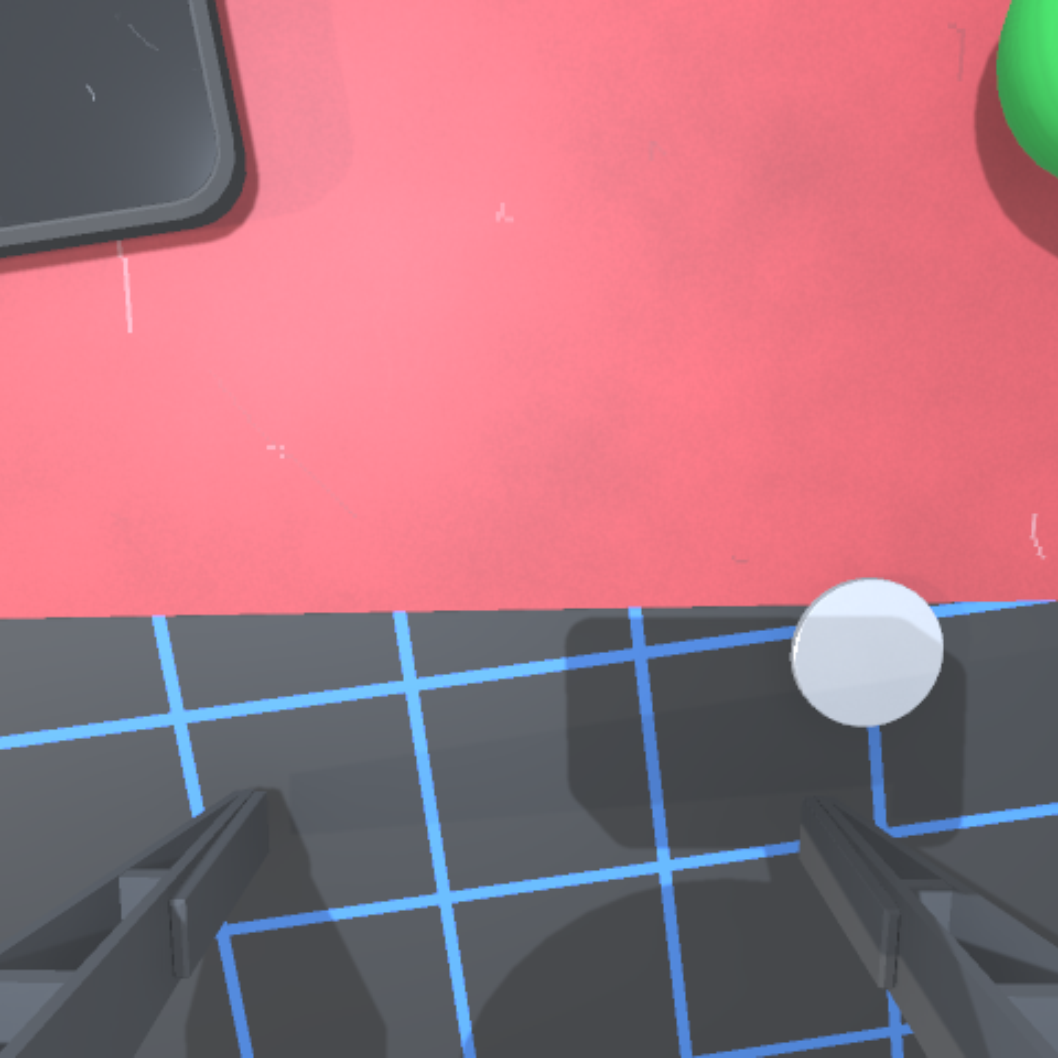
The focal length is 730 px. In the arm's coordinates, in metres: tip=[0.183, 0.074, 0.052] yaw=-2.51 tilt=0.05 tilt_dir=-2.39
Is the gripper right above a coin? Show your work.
Coin: at (867, 651)
Spot straight below the gripper: (531, 805)
Error right in the picture ≈ 0.057 m
Error up in the picture ≈ 0.029 m
Picture right, in the arm's axes = (cos(yaw), sin(yaw)) = (cos(-2.51), sin(-2.51)) = (-0.807, -0.590)
Picture up, in the arm's axes = (-sin(yaw), cos(yaw)) = (0.590, -0.807)
Move = error right * picture right + error up * picture up = 0.057 * (-0.807, -0.590) + 0.029 * (0.590, -0.807) = (-0.029, -0.057) m
Target = tip + move = (0.183, 0.074) + (-0.029, -0.057) = (0.154, 0.017) m
Length of the move = sqrt((-0.029)^2 + (-0.057)^2) = 0.064 m
Lined up (within 0.02 m)? 0.064 >= 0.02, so no
